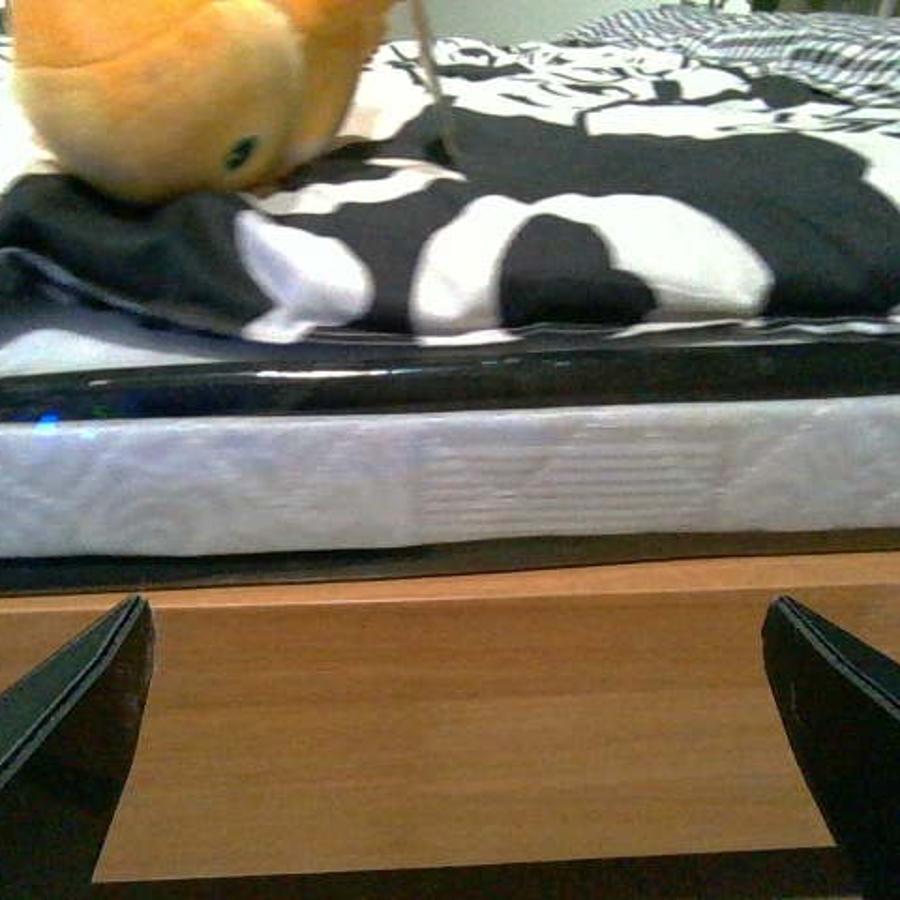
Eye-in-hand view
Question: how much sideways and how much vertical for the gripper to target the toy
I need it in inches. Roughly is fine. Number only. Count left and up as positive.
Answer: (3, 2)

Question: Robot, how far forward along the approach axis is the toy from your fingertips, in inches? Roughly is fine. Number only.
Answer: 8

